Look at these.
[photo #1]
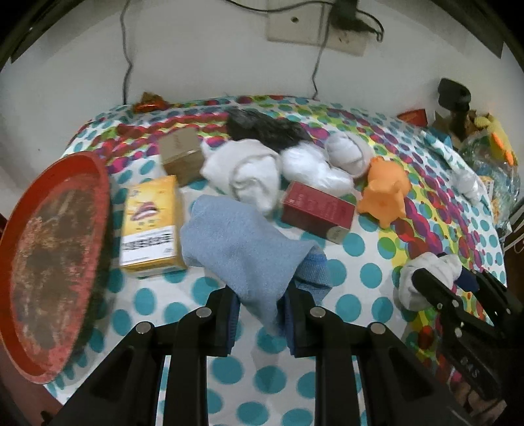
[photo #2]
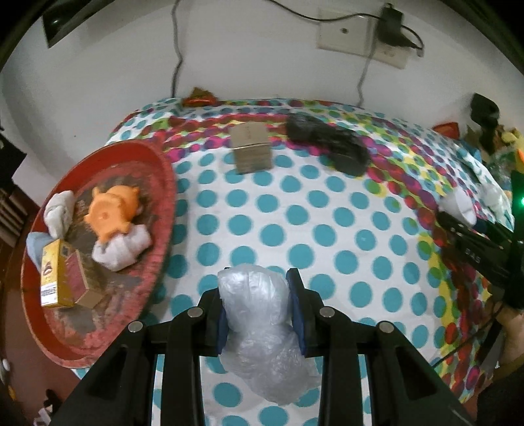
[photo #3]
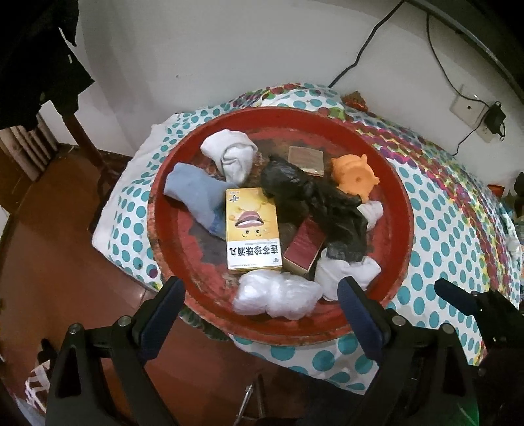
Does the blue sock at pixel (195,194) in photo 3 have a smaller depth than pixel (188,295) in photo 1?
no
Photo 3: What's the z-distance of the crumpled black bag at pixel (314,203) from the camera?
about 7.0 inches
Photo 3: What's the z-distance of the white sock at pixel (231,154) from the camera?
about 8.8 inches
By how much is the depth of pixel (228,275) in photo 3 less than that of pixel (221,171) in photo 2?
1.4 inches
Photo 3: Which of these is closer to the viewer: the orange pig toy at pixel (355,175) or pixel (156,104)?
the orange pig toy at pixel (355,175)
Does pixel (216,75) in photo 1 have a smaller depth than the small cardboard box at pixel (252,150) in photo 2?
no
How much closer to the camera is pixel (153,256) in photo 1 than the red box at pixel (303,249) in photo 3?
2.2 inches
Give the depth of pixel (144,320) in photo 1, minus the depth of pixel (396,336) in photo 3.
3.1 inches
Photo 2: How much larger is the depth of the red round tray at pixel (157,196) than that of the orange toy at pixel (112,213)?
about 2.8 inches
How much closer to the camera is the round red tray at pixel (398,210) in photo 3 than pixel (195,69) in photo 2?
2.6 inches
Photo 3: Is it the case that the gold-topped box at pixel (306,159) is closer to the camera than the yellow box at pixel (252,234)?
no
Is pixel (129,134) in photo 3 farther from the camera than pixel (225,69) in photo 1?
yes
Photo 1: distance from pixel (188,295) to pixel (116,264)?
about 3.4 inches
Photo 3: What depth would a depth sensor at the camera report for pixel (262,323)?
about 7.2 inches
